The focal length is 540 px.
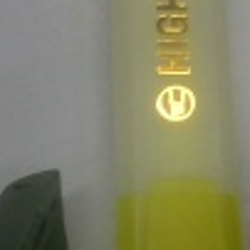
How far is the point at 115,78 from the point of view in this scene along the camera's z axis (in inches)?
4.86

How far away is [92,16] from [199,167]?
45 millimetres

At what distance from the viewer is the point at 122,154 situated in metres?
0.115

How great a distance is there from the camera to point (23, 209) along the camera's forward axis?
81 mm

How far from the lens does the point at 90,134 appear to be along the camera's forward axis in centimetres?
12.0

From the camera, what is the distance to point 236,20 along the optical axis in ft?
0.434

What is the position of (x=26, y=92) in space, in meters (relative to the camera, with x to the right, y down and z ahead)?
(-0.022, -0.007, 0.123)

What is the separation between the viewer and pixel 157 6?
12.5 cm

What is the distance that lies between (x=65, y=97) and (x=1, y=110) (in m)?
0.015

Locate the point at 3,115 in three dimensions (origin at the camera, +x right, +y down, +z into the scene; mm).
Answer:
(-27, -2, 121)

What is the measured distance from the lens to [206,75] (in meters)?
0.120

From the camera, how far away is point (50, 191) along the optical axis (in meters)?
0.088

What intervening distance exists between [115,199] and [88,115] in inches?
0.80

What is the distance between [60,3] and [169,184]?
0.052 meters
